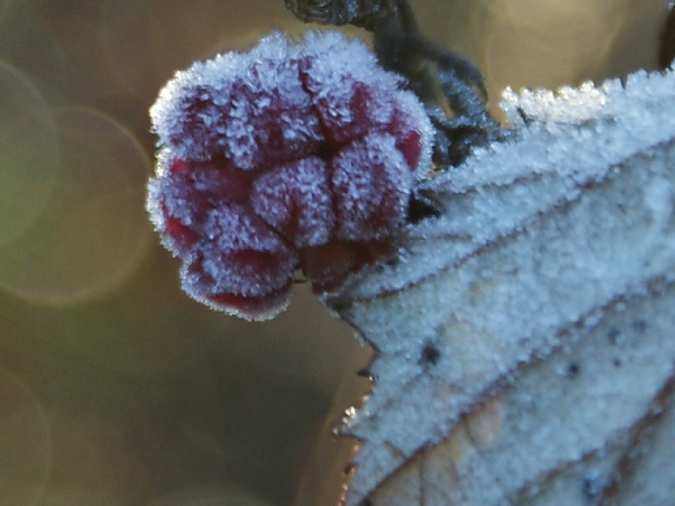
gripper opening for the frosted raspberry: 0.5in
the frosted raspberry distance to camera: 2.6in
